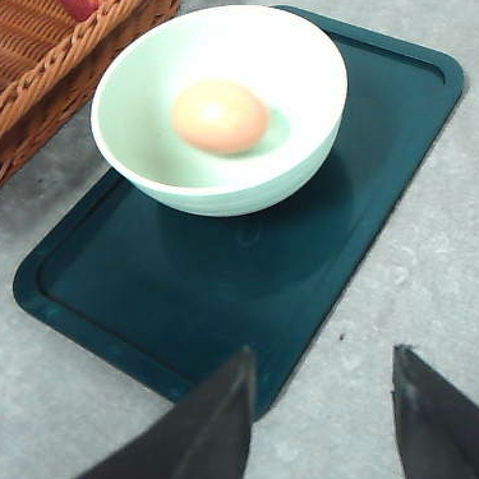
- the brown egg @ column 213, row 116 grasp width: 2.1 inches
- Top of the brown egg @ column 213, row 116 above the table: 1.7 inches
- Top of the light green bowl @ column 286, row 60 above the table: 2.5 inches
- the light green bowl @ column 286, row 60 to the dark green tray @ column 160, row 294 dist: 5.9 inches
